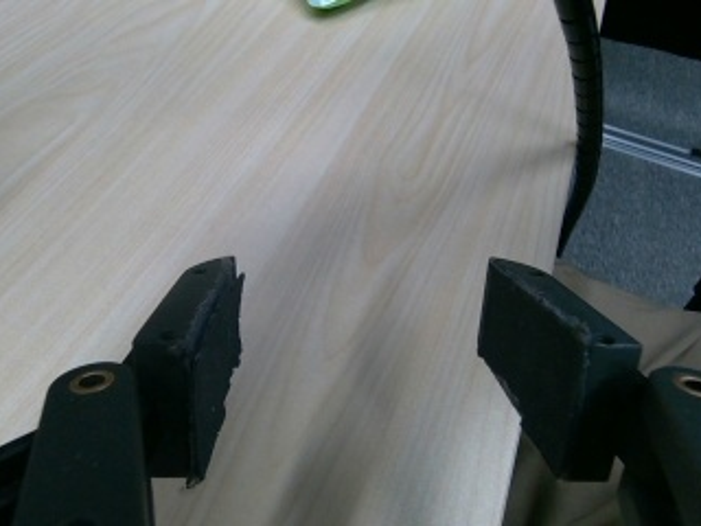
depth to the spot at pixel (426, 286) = 19 cm
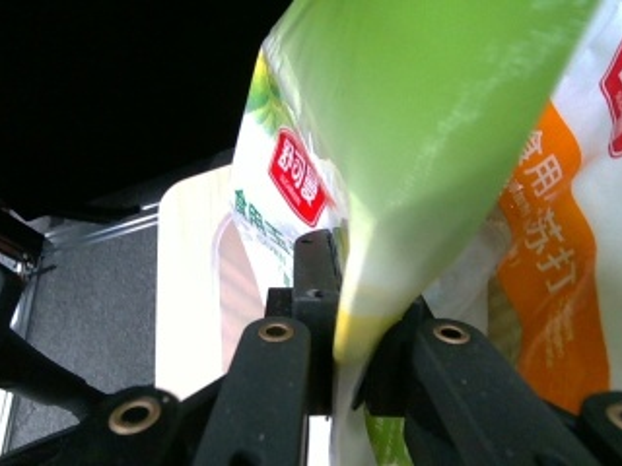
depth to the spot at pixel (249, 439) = 5 cm
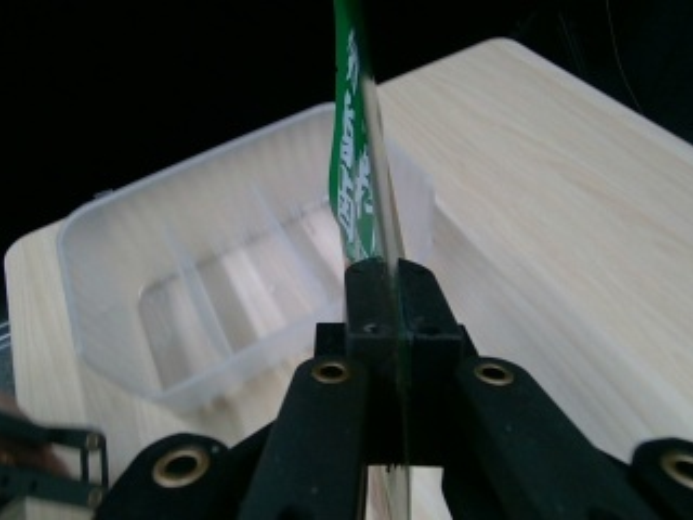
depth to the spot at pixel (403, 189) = 34 cm
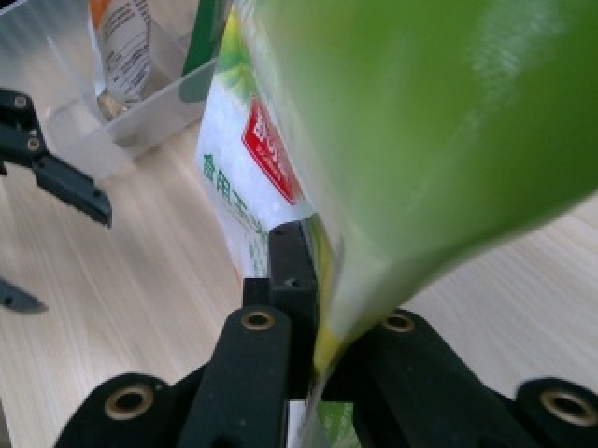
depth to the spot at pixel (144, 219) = 30 cm
